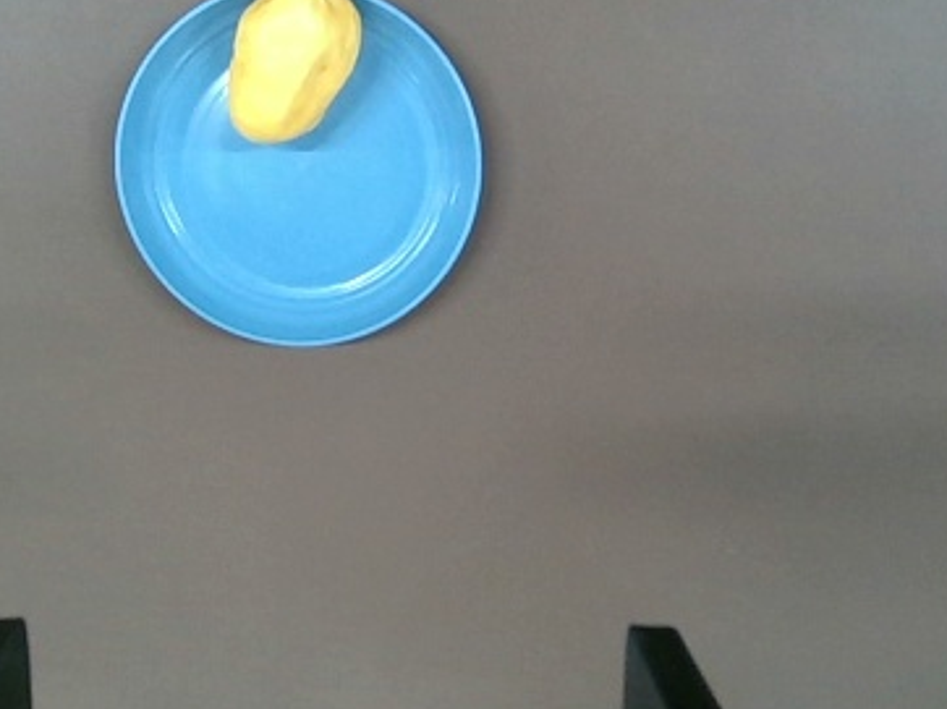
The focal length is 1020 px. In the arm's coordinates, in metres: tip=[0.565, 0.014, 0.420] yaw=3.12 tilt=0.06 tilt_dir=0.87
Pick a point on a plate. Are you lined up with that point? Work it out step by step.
Plate: pixel (307, 242)
Where the gripper would land: (403, 268)
Offset right in the image ≈ -0.053 m
Offset up in the image ≈ 0.015 m
Image right, in the arm's axes = (cos(yaw), sin(yaw)) = (cos(3.12), sin(3.12)) = (-1.000, 0.022)
Image up, in the arm's axes = (-sin(yaw), cos(yaw)) = (-0.022, -1.000)
Move = offset right × image right + offset up × image up = -0.053 × (-1.000, 0.022) + 0.015 × (-0.022, -1.000) = (0.053, -0.016) m
Goal = tip + move = (0.565, 0.014) + (0.053, -0.016) = (0.618, -0.002) m
Distance to move = √(0.053² + (-0.016)²) = 0.055 m
Lined up (within 0.02 m)? 0.055 ≥ 0.02, so no
